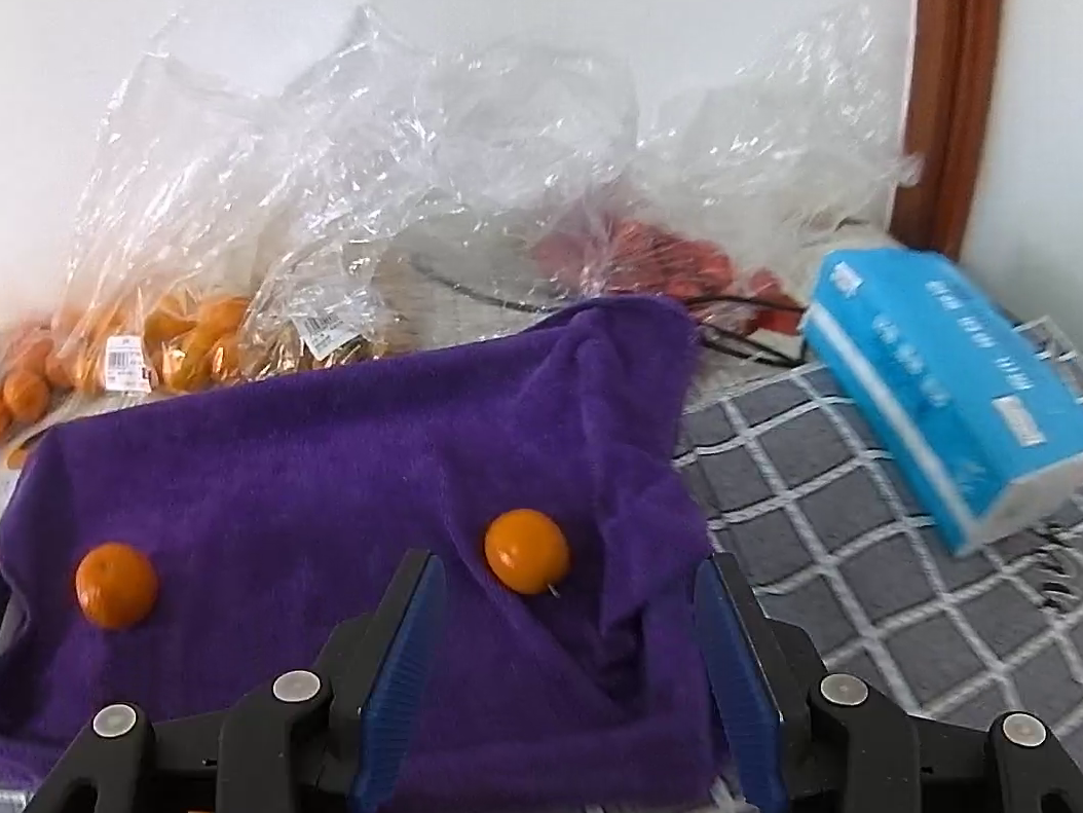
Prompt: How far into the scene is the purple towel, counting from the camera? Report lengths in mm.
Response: 286 mm

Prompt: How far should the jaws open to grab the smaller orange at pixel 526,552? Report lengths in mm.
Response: 30 mm

